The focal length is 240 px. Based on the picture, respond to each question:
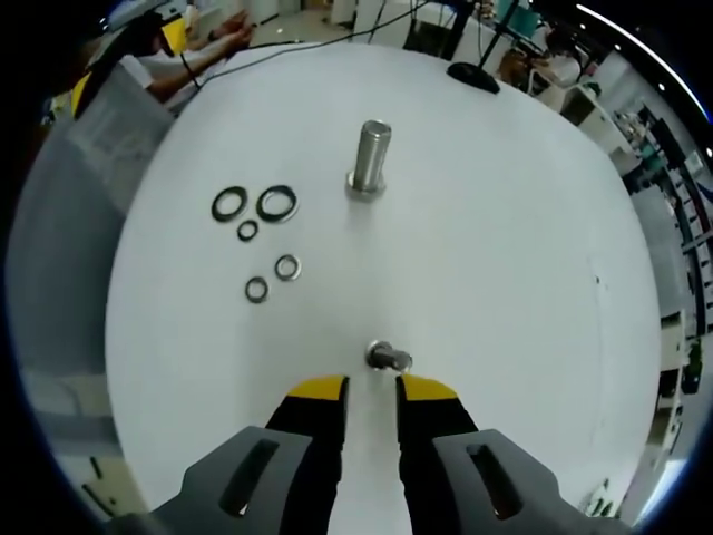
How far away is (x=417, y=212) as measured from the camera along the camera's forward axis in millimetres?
185

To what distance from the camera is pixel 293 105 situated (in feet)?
0.691

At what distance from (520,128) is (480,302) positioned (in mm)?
321

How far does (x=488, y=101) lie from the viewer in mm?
277

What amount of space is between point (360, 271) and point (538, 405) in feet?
0.690

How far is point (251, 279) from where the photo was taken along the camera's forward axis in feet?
0.501

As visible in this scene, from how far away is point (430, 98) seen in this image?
0.246 meters

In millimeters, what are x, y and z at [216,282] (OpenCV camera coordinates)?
(-108, 7, 149)

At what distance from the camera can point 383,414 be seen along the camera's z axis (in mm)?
139

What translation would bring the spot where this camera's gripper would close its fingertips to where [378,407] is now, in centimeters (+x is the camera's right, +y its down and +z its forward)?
(0.5, 2.9, 1.5)

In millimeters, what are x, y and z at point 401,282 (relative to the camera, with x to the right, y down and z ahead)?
(26, 7, 166)

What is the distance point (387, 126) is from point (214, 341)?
18.3cm

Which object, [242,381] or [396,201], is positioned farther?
[396,201]

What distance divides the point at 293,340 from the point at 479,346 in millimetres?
136

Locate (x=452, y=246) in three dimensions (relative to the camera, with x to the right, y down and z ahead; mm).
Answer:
(71, -21, 180)

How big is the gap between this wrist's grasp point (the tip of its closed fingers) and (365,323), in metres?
0.041

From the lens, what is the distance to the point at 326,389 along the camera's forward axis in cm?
8.8

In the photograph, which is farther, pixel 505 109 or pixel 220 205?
pixel 505 109

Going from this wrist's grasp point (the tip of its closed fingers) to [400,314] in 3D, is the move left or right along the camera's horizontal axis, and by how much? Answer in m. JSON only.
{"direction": "right", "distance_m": 0.021}

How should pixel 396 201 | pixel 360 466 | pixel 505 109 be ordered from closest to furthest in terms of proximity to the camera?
pixel 360 466 → pixel 396 201 → pixel 505 109

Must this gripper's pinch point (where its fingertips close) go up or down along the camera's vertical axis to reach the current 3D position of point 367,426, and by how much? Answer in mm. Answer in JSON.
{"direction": "down", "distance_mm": 42}

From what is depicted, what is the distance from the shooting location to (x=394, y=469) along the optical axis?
0.414 feet

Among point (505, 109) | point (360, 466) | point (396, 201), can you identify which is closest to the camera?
point (360, 466)

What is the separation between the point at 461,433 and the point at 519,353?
0.144m

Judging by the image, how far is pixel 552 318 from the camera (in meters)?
0.177

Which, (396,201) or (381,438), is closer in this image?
(381,438)

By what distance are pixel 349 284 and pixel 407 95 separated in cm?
26.1
